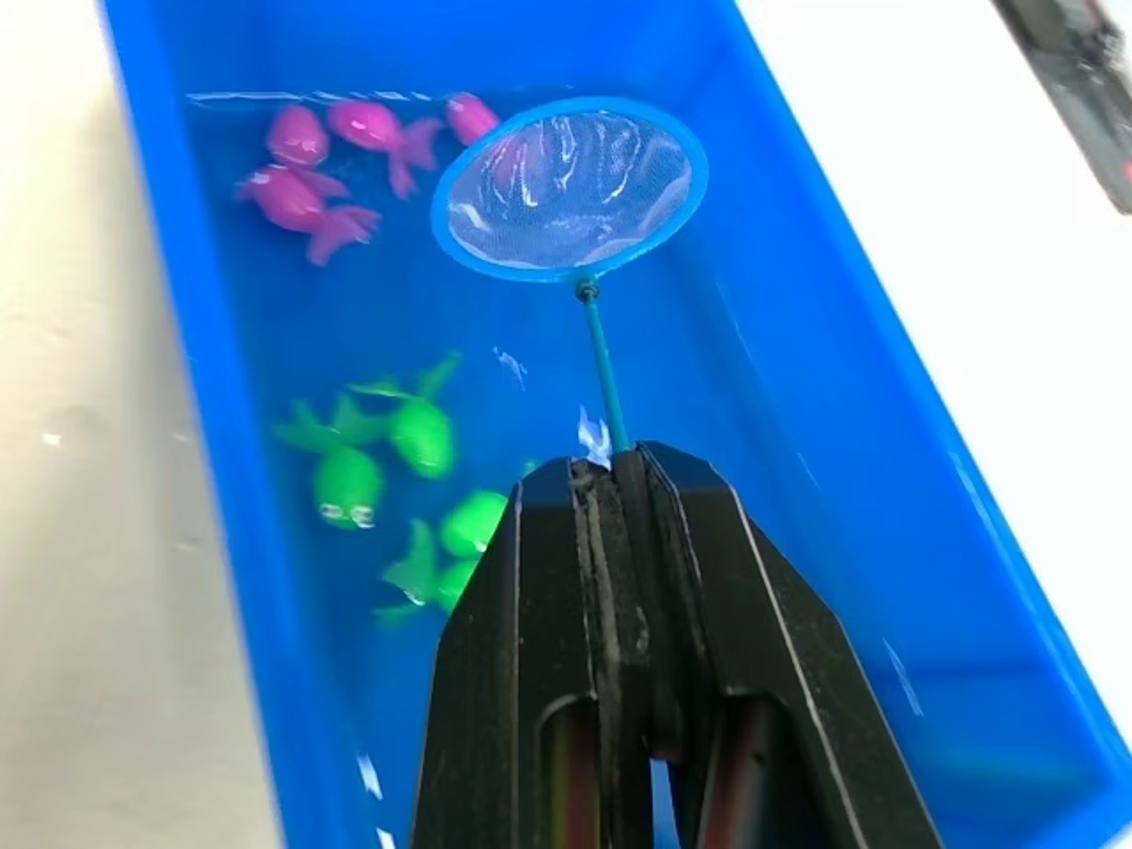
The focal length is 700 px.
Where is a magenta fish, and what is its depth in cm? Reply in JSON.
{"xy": [296, 137], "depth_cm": 22.1}
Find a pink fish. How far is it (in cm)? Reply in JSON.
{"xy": [367, 124], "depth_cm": 23.3}
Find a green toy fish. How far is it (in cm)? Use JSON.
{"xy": [347, 476], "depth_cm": 19.1}
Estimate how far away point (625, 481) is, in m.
0.082
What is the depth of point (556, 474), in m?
0.080
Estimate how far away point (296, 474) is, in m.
0.195
